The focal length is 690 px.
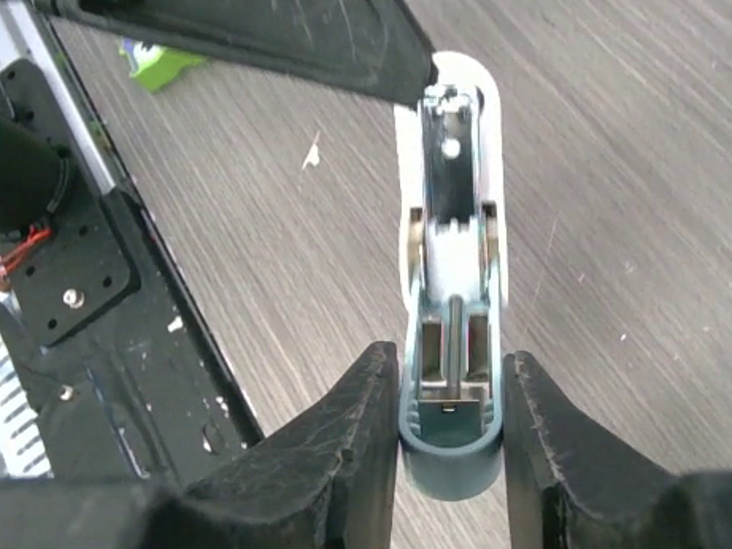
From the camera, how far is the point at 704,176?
30.7cm

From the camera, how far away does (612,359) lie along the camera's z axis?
0.984 ft

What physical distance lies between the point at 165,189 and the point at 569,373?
10.18 inches

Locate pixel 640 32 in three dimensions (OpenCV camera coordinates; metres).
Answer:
(0.142, -0.126, 0.339)

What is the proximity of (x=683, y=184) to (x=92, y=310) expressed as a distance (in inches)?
12.67

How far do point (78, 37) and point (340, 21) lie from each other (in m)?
0.386

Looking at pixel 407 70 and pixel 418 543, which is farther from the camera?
pixel 418 543

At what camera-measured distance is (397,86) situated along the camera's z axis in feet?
0.553

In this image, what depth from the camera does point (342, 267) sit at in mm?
366

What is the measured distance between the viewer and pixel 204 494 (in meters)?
0.078

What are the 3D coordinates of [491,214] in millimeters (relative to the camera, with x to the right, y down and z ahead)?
(33, -15, 176)

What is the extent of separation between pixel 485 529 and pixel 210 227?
0.732ft

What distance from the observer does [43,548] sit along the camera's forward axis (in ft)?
0.112

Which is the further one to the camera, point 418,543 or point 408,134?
point 418,543

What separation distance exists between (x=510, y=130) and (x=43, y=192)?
27.0 cm

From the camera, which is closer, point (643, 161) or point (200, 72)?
point (643, 161)

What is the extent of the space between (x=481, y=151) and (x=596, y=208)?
0.561 ft

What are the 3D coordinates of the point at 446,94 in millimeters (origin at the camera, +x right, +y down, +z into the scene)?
(21, -45, 170)

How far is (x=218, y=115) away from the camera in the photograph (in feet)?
1.399

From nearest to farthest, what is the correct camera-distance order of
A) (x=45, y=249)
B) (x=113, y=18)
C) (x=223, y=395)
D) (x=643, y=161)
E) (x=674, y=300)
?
(x=113, y=18), (x=674, y=300), (x=643, y=161), (x=223, y=395), (x=45, y=249)

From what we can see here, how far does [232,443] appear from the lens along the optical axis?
1.178 feet

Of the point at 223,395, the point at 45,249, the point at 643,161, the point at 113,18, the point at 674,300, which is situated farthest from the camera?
the point at 45,249

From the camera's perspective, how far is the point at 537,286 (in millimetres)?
323
